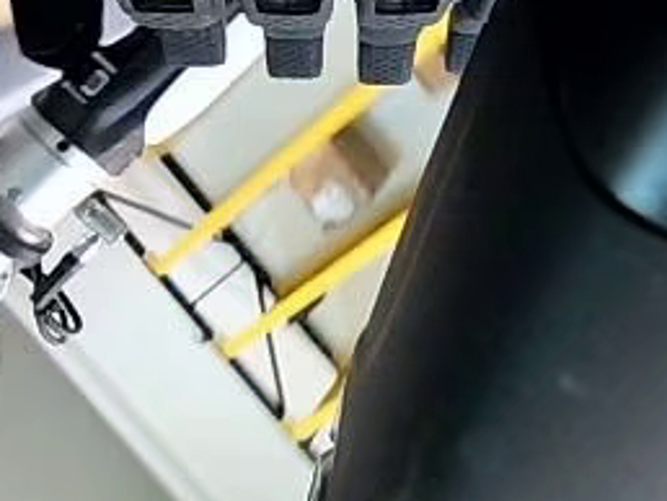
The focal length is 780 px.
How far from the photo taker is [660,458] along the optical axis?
7.0 centimetres

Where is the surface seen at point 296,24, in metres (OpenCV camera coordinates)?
(-0.007, -0.039, 0.133)

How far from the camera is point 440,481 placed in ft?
0.26

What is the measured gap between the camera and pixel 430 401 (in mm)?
75

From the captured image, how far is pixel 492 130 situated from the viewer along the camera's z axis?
6.4 cm

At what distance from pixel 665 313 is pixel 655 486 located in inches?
0.76

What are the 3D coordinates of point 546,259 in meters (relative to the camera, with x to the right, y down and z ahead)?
(0.017, 0.001, 0.062)

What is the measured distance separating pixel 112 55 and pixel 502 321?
1.108 feet

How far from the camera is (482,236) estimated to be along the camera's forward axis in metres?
0.07

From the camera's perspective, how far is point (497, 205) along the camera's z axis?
6.4 cm

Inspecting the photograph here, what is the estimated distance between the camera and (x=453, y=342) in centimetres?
7.1

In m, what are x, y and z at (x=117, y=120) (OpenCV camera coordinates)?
(-0.104, -0.063, 0.373)

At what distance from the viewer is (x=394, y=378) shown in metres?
0.08

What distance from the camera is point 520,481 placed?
0.07 meters
